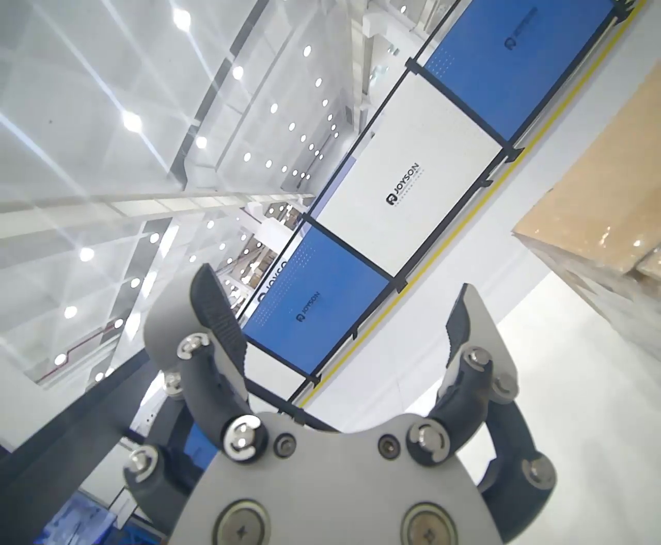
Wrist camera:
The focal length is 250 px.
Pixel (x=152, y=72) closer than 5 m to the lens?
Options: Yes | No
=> No
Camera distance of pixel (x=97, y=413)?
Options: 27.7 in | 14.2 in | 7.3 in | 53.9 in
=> 14.2 in
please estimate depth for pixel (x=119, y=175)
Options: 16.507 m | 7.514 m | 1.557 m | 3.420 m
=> 7.514 m
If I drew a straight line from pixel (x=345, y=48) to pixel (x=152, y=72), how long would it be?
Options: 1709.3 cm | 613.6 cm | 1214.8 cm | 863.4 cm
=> 863.4 cm
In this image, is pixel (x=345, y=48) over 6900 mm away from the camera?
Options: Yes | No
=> Yes
